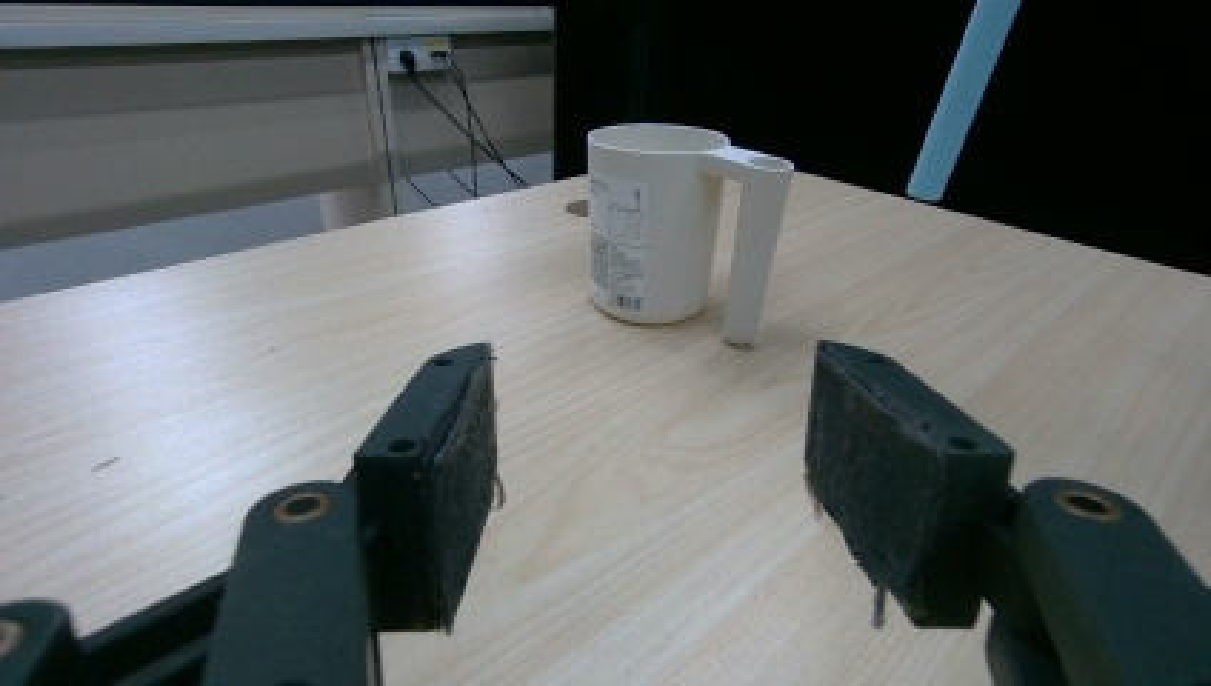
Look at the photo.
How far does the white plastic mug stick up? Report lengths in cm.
9.8
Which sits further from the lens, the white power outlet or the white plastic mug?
white power outlet
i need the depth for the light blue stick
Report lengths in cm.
22.5
